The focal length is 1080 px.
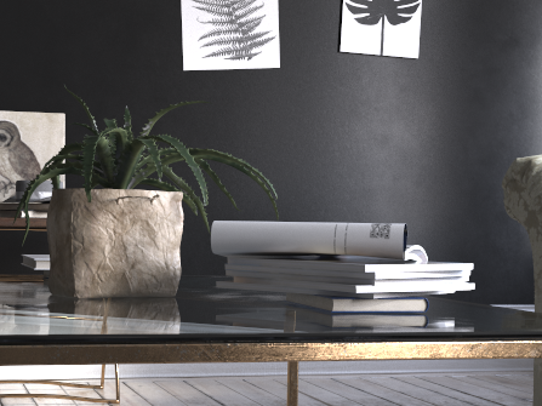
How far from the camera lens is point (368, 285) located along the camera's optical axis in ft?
5.35

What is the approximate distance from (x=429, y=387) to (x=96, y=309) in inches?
132

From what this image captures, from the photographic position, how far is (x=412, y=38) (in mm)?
5278

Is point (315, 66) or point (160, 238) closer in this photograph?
point (160, 238)

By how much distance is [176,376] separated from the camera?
4.86 meters

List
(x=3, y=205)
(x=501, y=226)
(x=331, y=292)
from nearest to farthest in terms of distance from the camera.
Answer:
(x=331, y=292), (x=3, y=205), (x=501, y=226)

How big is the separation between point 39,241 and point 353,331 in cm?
351

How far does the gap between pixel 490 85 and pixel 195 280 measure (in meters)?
3.23

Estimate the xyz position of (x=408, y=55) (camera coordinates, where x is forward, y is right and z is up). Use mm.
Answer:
(5268, 651, 706)

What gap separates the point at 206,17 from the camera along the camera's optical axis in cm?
497

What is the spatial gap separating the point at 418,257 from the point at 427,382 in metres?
3.20

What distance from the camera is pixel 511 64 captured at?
17.9 feet

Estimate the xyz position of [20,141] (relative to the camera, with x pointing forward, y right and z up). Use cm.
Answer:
(440, -104, 26)

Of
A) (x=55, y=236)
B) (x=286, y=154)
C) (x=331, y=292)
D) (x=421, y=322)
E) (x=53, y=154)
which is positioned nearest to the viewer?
(x=421, y=322)

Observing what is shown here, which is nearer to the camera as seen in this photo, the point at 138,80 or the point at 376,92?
the point at 138,80

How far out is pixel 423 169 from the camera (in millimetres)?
5306

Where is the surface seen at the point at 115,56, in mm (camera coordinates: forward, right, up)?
(4831, -699, 659)

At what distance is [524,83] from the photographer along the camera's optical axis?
18.0ft

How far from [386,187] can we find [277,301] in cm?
339

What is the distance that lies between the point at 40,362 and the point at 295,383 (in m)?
1.67

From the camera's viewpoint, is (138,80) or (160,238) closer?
(160,238)

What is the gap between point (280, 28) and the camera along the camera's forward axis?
508 cm

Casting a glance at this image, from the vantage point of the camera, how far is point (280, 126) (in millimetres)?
5077
